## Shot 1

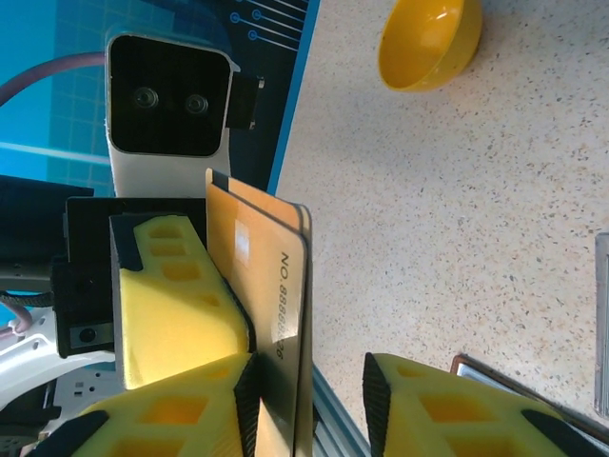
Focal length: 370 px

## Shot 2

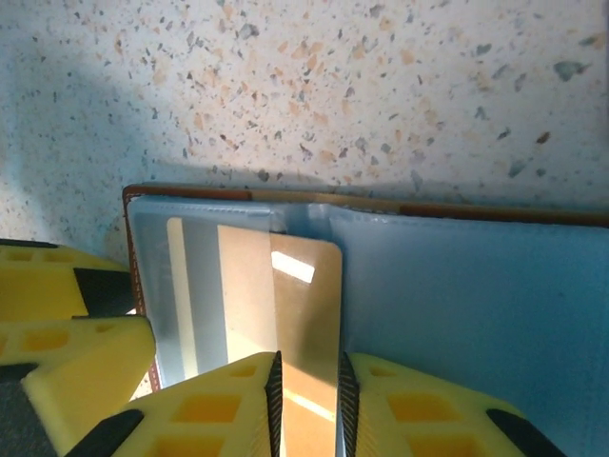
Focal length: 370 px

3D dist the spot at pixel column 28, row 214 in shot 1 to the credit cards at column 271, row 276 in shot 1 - 18.0 centimetres.
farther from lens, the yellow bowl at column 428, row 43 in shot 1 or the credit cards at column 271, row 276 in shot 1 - The yellow bowl.
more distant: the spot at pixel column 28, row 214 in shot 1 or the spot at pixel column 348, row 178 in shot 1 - The spot at pixel column 348, row 178 in shot 1.
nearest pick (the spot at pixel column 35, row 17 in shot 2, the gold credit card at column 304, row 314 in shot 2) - The gold credit card at column 304, row 314 in shot 2.
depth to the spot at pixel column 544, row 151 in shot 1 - 29.0 centimetres.
